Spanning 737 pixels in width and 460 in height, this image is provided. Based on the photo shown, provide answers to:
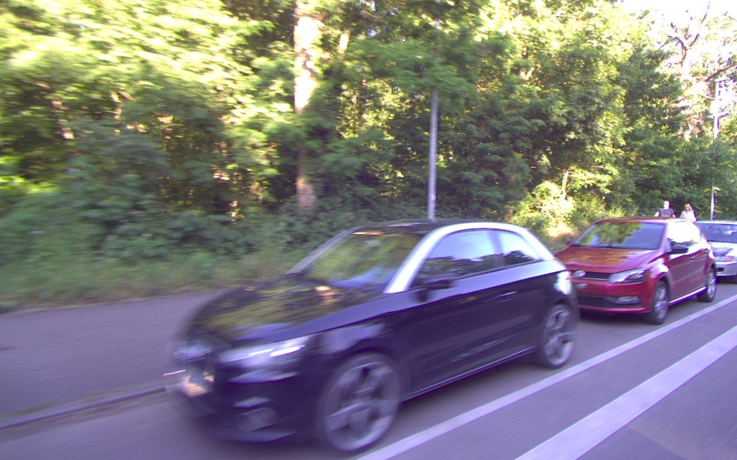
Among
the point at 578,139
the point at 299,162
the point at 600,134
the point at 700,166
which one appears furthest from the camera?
the point at 700,166

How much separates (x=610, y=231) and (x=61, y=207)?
948 cm

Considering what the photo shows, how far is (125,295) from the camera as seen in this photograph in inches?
279

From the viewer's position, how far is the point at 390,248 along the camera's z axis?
3828 millimetres

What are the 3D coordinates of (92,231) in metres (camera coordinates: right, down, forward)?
(-4.44, 0.01, 7.99)

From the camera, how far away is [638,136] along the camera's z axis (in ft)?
89.1

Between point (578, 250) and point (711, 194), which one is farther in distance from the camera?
point (711, 194)

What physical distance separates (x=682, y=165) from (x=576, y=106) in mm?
13434

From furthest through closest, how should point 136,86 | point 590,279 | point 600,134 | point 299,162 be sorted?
1. point 600,134
2. point 299,162
3. point 136,86
4. point 590,279

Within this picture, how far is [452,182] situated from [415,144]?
3986 mm

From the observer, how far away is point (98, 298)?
693 cm

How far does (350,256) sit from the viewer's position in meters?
3.86

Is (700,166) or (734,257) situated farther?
(700,166)

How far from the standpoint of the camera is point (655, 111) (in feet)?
78.0

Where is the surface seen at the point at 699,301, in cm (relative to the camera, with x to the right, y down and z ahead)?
(551, 114, 774)

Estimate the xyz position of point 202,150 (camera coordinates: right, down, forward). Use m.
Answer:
(-3.37, -1.57, 9.94)

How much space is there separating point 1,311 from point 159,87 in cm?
424

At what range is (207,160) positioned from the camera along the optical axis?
32.0ft

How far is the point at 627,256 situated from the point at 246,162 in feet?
22.2

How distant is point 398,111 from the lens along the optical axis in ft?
56.2

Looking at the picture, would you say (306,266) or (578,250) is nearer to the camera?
(306,266)

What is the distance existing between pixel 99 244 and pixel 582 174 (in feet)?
57.2

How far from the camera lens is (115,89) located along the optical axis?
9629 mm
